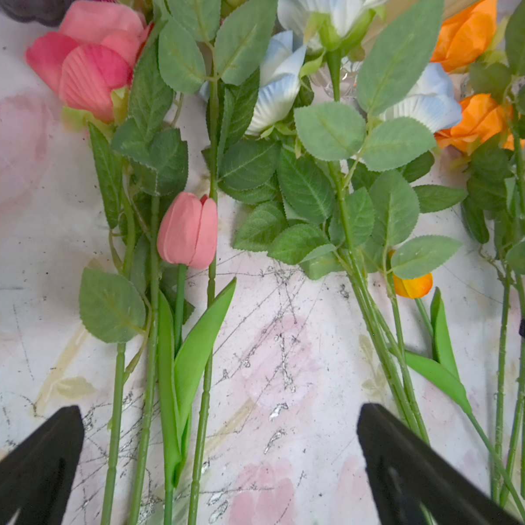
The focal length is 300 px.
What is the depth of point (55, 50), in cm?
15.4
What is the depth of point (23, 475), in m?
0.069
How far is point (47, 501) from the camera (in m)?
0.080
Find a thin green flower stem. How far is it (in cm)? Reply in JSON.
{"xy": [154, 279], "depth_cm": 18.8}
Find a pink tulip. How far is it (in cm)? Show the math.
Position in the image: (189, 223)
Opposite edges: (161, 225), (217, 235)
Size in pixels = sqrt((217 - 161)**2 + (235 - 225)**2) = 57 px
True size ~ 3.4 cm
Distance from the camera = focal length * true size / size in pixels = 300 * 3.4 / 57 = 17.9 cm
